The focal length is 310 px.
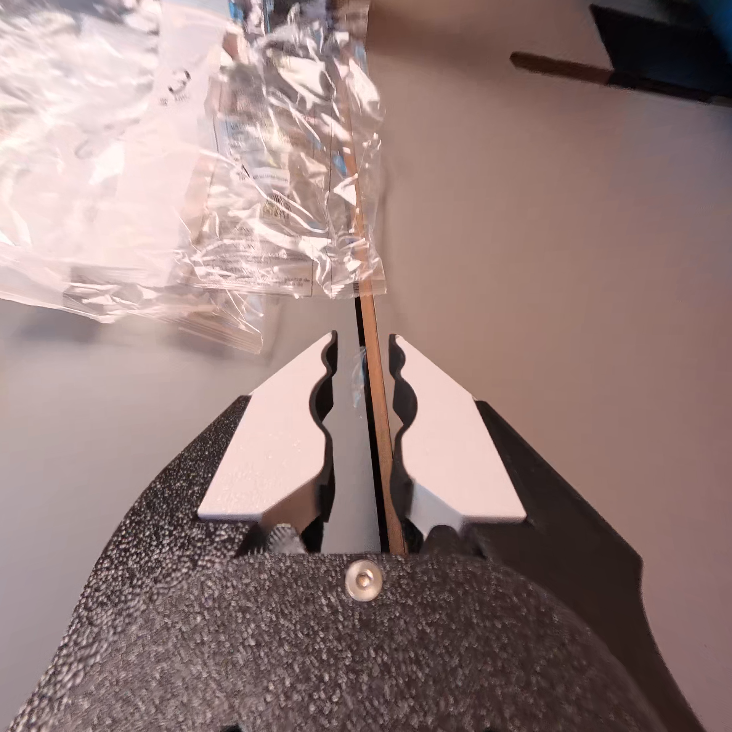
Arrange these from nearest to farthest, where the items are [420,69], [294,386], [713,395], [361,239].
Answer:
[294,386], [361,239], [713,395], [420,69]

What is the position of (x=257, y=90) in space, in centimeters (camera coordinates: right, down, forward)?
(-6.5, -16.5, 18.3)

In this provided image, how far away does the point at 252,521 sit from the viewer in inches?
2.44

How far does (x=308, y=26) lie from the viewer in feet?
0.608

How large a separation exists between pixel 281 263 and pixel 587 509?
158mm

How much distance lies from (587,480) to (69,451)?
298mm

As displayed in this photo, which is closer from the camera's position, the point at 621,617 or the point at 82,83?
the point at 621,617

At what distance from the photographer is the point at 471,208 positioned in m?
0.221

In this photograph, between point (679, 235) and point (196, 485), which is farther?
point (679, 235)

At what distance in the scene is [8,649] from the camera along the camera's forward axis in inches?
5.70

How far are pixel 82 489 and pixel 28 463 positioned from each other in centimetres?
3.2

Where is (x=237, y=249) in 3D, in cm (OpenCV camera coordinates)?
(-6.9, -6.2, 16.5)

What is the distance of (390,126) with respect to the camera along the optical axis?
0.730 ft

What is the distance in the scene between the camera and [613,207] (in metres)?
0.253

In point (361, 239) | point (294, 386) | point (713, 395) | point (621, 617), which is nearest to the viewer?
point (621, 617)

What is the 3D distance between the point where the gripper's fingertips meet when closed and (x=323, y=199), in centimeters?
8.8

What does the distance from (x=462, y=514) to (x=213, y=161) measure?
8.63 inches

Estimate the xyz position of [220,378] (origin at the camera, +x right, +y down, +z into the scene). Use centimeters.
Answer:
(-9.2, 0.8, 19.4)

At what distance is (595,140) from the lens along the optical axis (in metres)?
0.269

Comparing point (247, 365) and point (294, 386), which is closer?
point (294, 386)

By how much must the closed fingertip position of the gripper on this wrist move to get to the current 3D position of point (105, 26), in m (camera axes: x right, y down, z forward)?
(-0.163, -0.199, 0.040)

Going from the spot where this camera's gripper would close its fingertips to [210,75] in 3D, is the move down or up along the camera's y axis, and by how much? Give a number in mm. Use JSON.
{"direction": "up", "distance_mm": 170}

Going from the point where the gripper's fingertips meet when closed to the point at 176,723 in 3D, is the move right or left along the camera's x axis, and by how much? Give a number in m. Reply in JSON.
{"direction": "left", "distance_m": 0.023}

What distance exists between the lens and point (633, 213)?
25.5 centimetres

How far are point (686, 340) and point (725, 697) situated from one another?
8.44 inches

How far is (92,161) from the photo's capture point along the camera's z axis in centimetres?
16.9

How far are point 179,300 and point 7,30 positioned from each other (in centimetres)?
19.3
